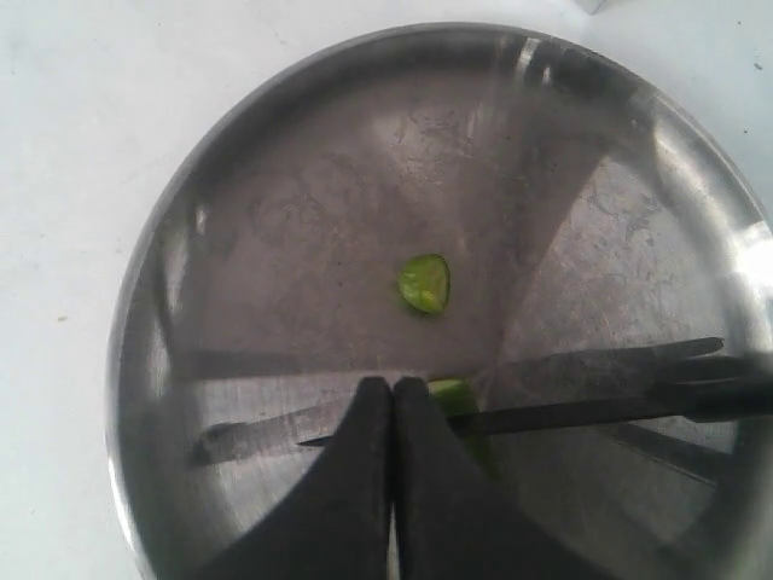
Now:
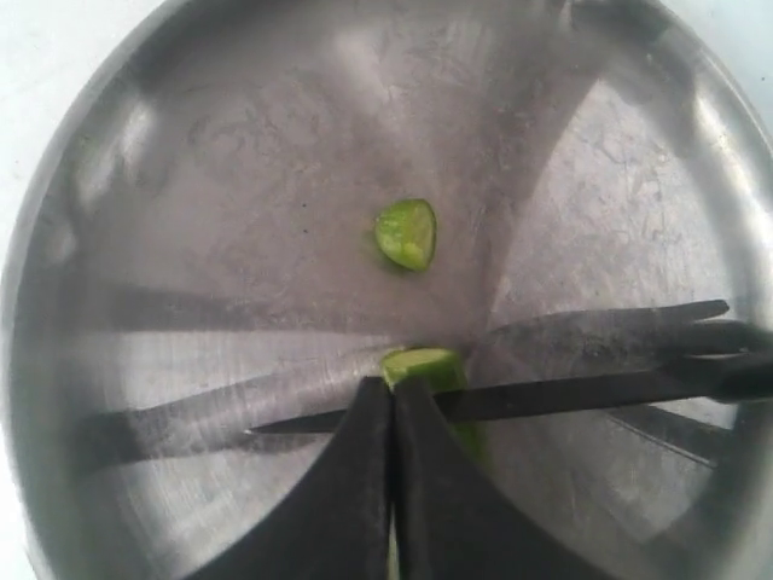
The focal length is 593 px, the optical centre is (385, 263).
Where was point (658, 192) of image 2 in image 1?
[650, 238]
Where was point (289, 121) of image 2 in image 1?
[326, 195]
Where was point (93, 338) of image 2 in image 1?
[176, 376]
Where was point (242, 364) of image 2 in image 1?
[292, 395]
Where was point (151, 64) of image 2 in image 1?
[218, 160]
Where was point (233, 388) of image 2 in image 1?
[286, 416]
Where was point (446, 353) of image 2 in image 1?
[460, 382]
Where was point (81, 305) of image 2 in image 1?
[167, 350]
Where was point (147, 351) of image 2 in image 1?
[217, 386]
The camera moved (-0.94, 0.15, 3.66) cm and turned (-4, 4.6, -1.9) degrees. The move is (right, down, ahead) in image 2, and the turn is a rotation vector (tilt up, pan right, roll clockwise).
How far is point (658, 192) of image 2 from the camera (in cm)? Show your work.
Same point in image 1: (650, 238)
Lens distortion: small
Corrected for the turn = (650, 238) rotated by (4, -4.6, 1.9) degrees = (597, 206)
Disparity in x = 597 - 658 = -61 px
Pixels from centre = 597 - 385 = 212 px
Depth = (focal length · move right - pixels from centre · move ahead) / disparity = (593 · (-0.94) - 212 · 3.66) / (-61) = (-557.42 - 775.92) / (-61) = -1333.34 / (-61) = 21.9 cm
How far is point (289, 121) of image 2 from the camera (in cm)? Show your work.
Same point in image 1: (326, 195)
Lens distortion: small
Corrected for the turn = (326, 195) rotated by (4, -4.6, 1.9) degrees = (280, 149)
Disparity in y = 149 - 121 = 28 px
Pixels from centre = 149 - 263 = -114 px
Depth = (focal length · move down - pixels from centre · move ahead) / disparity = (593 · 0.15 - (-114) · 3.66) / 28 = (88.95 - (-417.24)) / 28 = 506.19 / 28 = 18.1 cm
